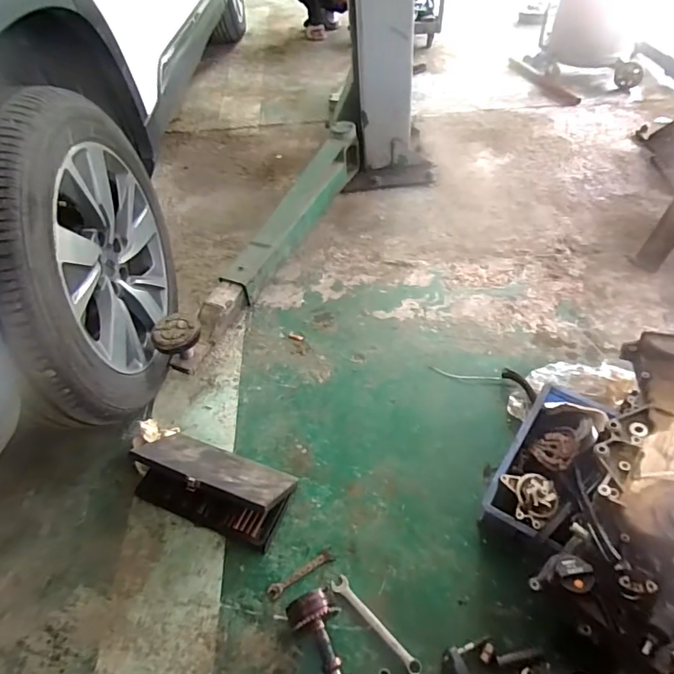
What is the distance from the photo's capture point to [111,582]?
0.894 metres

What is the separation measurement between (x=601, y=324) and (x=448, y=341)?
40.0cm

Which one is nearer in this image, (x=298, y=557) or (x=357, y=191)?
(x=298, y=557)

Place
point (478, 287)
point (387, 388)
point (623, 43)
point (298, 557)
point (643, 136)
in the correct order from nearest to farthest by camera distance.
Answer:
point (298, 557)
point (387, 388)
point (478, 287)
point (643, 136)
point (623, 43)

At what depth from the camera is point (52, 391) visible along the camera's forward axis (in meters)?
0.782

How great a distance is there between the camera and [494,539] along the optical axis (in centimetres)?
88.7

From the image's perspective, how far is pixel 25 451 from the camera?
92.1 centimetres

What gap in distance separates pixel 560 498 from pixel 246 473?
23.64 inches

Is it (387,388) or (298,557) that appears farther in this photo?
(387,388)

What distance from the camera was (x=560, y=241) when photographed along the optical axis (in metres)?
1.413

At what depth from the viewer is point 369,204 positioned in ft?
5.389

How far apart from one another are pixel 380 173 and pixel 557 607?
1.390m

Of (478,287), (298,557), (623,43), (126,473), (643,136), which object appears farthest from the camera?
(623,43)

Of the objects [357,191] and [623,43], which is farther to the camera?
[623,43]

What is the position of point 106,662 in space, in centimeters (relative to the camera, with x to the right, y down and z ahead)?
(-39.6, 55.9, 80.8)

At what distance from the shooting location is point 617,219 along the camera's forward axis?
1464 millimetres

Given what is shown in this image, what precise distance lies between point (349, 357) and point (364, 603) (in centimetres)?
57.1

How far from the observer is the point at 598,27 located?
6.716 feet

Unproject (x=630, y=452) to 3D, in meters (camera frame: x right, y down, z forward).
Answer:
(0.499, 0.196, 0.803)

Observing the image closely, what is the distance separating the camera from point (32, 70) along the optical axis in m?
0.983

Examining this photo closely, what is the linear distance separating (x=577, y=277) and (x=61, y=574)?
1.418 metres

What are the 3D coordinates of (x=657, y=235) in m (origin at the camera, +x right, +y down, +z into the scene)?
(0.882, -0.280, 1.299)

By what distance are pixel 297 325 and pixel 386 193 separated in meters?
0.667
